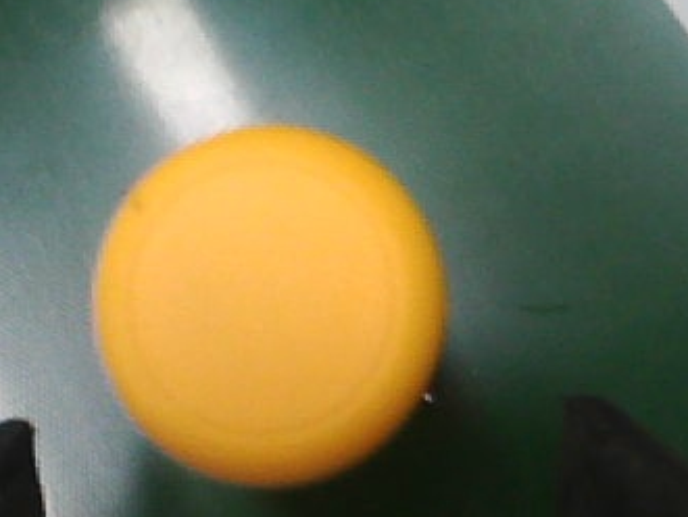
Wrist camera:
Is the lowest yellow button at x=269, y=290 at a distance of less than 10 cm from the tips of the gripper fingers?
Yes.
